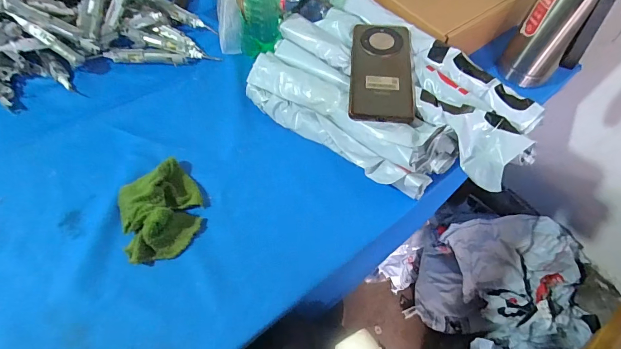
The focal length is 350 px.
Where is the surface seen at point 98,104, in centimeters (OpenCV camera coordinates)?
(-28.8, -9.5, 48.0)

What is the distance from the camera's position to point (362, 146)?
0.429 m

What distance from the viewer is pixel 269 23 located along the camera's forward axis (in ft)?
1.651

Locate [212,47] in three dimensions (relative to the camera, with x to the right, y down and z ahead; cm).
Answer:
(-15.0, -19.5, 54.2)

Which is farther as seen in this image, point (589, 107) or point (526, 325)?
point (526, 325)

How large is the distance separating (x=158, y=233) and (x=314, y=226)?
0.169m

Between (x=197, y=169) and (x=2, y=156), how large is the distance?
24.0cm

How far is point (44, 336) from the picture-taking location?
1.094 ft

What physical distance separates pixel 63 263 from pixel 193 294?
0.143 metres

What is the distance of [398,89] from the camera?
427mm

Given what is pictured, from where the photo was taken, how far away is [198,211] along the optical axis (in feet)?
1.323

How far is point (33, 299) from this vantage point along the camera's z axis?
1.150 feet

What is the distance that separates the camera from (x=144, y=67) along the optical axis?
515 millimetres

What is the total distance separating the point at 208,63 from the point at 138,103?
4.57 inches

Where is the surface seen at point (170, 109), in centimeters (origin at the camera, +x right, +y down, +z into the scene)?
(-18.9, -8.8, 47.9)

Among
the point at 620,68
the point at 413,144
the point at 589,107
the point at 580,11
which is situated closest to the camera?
the point at 413,144

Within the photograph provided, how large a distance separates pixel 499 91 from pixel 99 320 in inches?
19.74

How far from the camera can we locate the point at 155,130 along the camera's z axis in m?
0.463

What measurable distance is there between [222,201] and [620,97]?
65.5cm

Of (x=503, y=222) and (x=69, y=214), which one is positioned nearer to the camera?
(x=69, y=214)

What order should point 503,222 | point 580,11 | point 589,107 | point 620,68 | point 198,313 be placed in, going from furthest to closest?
point 503,222 → point 589,107 → point 620,68 → point 580,11 → point 198,313

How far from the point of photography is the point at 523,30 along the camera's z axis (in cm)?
49.9

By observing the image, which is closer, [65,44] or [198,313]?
[198,313]
